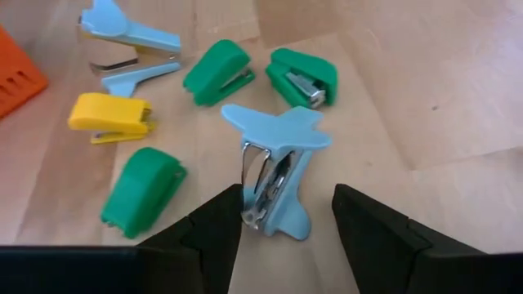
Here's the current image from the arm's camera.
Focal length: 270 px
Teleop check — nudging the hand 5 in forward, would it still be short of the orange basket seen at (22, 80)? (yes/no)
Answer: No.
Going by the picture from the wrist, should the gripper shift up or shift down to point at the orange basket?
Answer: Needs to go up.
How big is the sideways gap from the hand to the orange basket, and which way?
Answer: It's 6.7 in left.
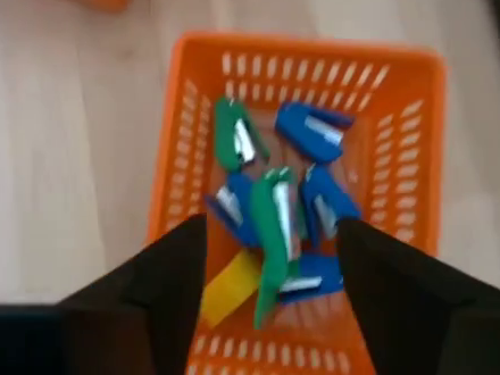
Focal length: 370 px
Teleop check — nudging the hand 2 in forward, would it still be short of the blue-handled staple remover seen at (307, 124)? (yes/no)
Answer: Yes.
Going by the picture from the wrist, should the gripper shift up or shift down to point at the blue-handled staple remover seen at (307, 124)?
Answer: Needs to go up.
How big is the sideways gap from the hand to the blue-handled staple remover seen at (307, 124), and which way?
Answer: It's 0.9 in right.
